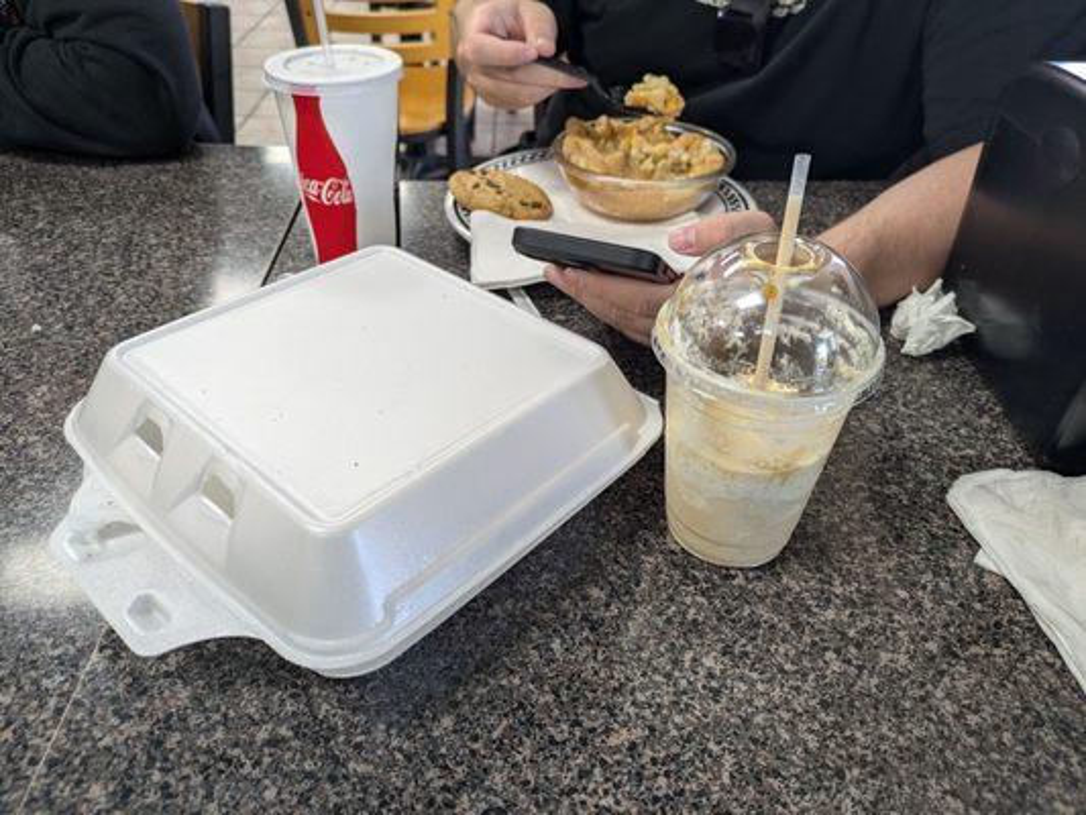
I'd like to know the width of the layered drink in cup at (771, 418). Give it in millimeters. 89 millimeters
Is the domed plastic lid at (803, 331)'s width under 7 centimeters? no
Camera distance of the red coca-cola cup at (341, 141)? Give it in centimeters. 63.0 centimeters
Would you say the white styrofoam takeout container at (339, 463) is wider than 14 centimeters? yes
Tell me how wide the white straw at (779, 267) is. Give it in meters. 0.007 meters
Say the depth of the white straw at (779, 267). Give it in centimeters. 46.9 centimeters
